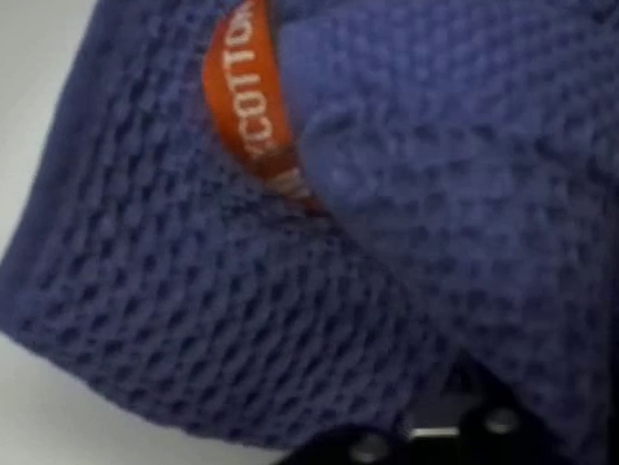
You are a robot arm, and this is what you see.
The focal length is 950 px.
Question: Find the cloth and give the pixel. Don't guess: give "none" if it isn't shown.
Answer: (192,278)

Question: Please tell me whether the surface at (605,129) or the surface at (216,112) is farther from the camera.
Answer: The surface at (216,112)

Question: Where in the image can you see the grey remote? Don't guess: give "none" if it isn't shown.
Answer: none

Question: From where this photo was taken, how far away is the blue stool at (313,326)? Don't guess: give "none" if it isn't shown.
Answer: none

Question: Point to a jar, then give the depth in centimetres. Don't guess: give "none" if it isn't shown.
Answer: none

